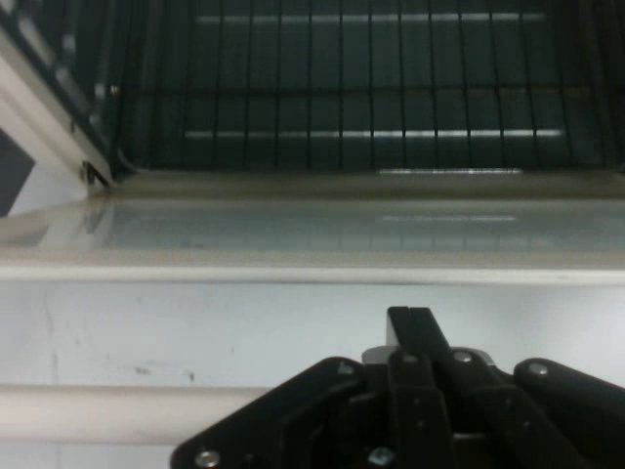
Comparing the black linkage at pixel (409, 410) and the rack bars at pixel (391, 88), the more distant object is the rack bars.
